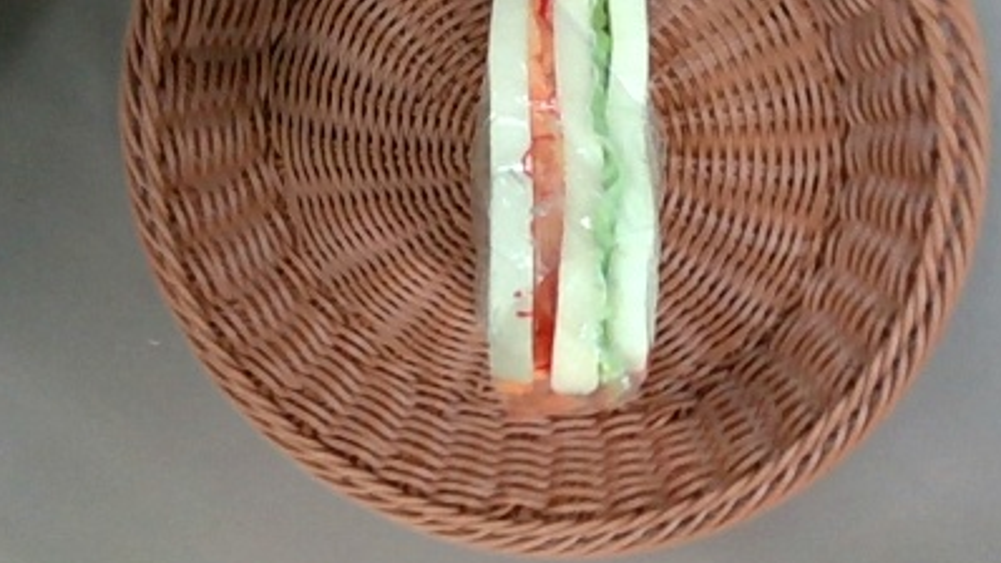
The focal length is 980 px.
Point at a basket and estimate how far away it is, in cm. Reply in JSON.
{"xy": [272, 136], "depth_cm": 38.3}
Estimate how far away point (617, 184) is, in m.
0.288
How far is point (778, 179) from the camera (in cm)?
35.6
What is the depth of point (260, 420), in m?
0.373
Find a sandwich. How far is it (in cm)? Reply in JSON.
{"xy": [569, 199], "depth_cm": 28.3}
